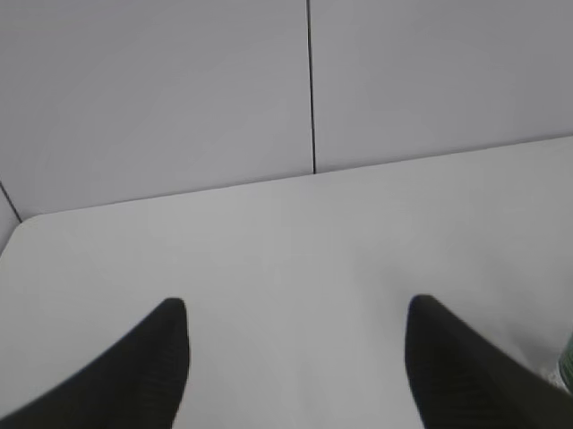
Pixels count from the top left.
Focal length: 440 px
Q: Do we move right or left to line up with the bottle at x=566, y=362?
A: Right, judging by the image.
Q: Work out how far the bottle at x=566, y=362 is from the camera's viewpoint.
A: About 12.3 inches from the camera.
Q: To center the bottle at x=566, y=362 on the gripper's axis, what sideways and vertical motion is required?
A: It's 7.6 inches to the right and 5.7 inches down in the gripper's frame.
